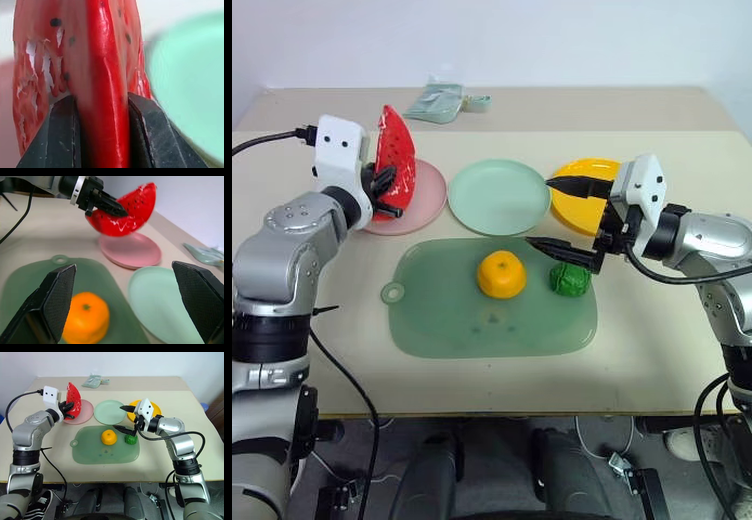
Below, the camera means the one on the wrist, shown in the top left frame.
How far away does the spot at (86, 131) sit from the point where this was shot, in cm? I'd estimate 7.3 cm.
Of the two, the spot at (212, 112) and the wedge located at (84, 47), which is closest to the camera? Closer: the wedge located at (84, 47)
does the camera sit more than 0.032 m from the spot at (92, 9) yep
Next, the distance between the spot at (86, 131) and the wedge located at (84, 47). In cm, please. Best guess: 2.1 cm.
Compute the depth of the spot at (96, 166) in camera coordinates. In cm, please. 6.9 cm or so.
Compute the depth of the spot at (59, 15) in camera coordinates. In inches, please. The camera is 3.4 in from the spot at (59, 15).
